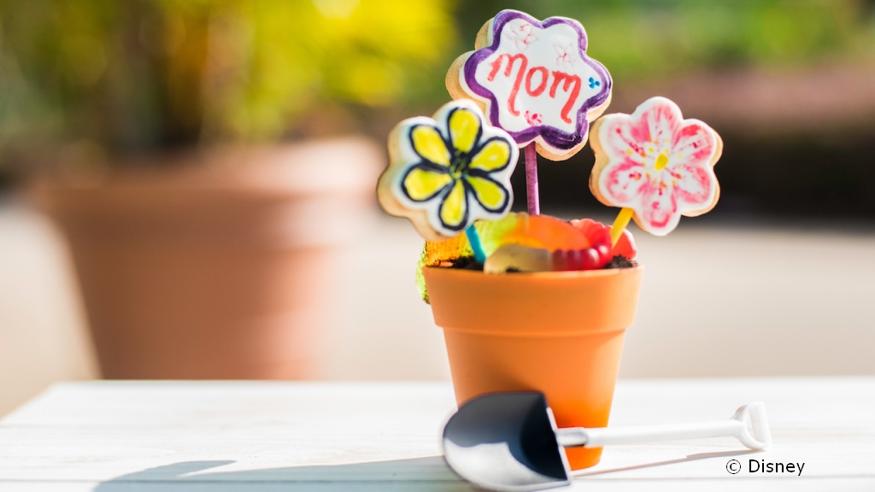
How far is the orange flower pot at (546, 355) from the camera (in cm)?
67.7
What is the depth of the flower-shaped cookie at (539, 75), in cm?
69.9
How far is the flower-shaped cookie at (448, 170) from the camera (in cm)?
67.1
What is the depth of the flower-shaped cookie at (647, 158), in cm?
69.2
